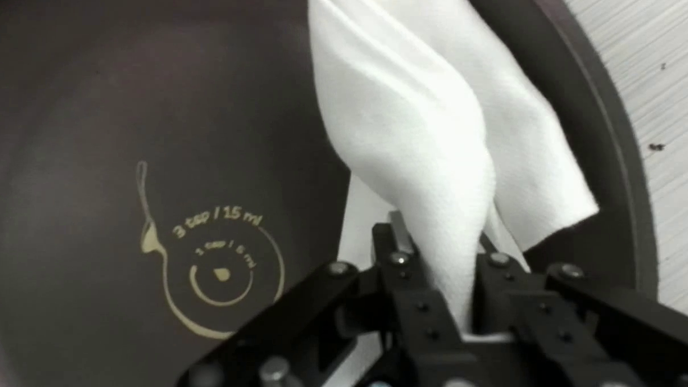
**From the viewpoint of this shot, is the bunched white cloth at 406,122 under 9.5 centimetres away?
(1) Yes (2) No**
2

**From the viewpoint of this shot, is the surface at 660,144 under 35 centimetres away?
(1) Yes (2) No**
1

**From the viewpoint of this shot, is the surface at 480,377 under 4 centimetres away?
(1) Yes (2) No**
2

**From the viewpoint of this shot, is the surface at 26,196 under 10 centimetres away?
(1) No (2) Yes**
1

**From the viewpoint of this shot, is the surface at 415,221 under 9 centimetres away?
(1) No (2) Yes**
1

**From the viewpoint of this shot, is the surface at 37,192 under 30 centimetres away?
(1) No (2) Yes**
2

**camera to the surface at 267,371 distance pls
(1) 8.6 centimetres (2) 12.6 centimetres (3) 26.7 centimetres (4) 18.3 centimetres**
1

